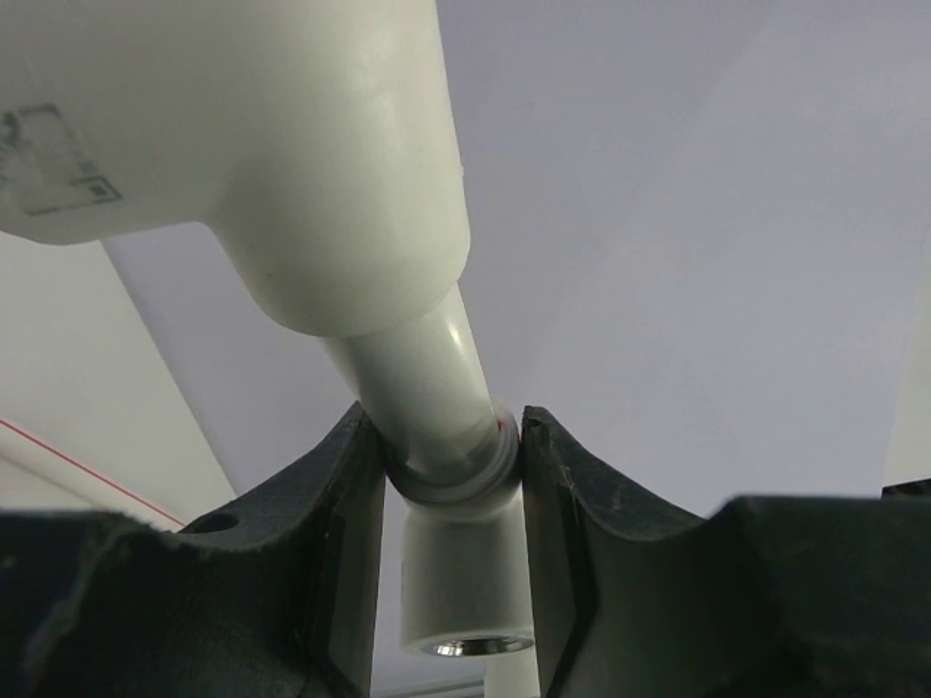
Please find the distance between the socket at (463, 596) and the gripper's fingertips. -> 4.2 centimeters
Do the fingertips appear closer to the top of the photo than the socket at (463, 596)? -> yes
